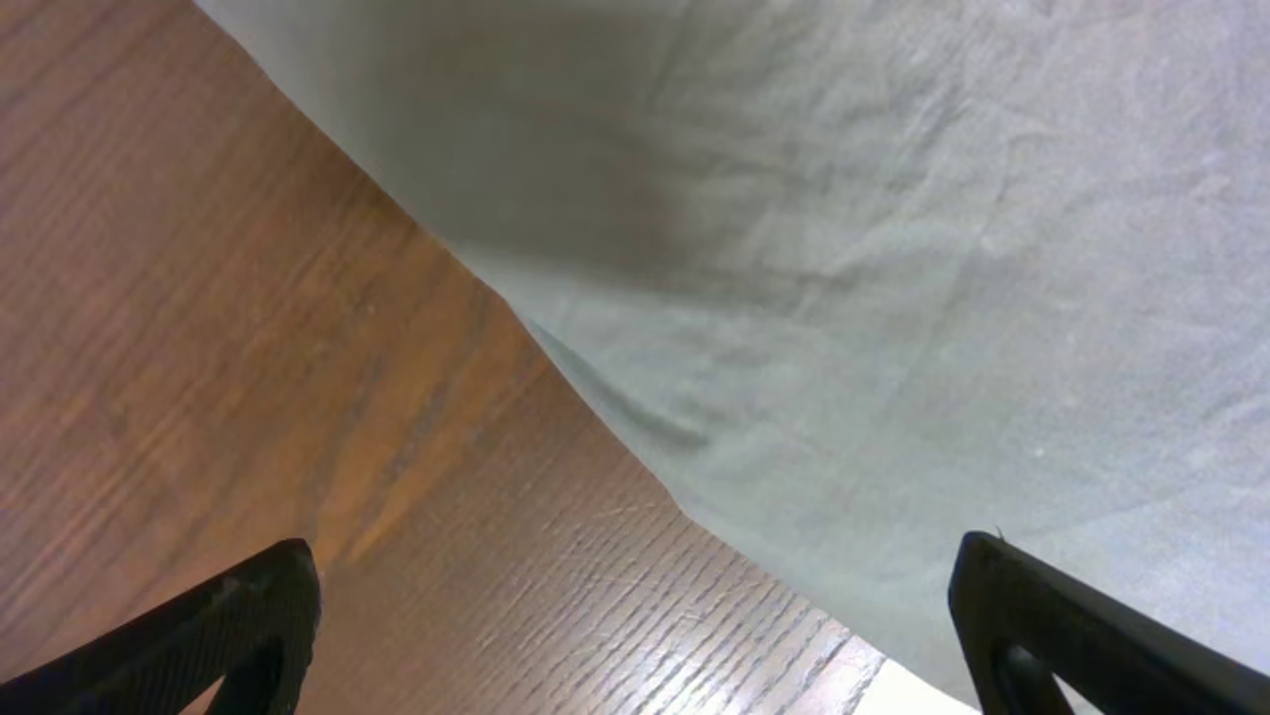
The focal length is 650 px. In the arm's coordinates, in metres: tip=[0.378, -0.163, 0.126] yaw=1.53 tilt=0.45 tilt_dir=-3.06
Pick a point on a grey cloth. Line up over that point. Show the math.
Grey cloth: at (862, 229)
Where the gripper would land: (649, 474)
Error right in the picture ~ 0.061 m
Error up in the picture ~ 0.074 m
Picture right, in the arm's axes = (cos(yaw), sin(yaw)) = (cos(1.53), sin(1.53)) = (0.041, 0.999)
Picture up, in the arm's axes = (-sin(yaw), cos(yaw)) = (-0.999, 0.041)
Move = error right * picture right + error up * picture up = 0.061 * (0.041, 0.999) + 0.074 * (-0.999, 0.041) = (-0.071, 0.064) m
Goal = tip + move = (0.378, -0.163) + (-0.071, 0.064) = (0.307, -0.099) m
Length of the move = sqrt((-0.071)**2 + 0.064**2) = 0.096 m
Already lined up (within 0.02 m)? 0.096 >= 0.02, so no
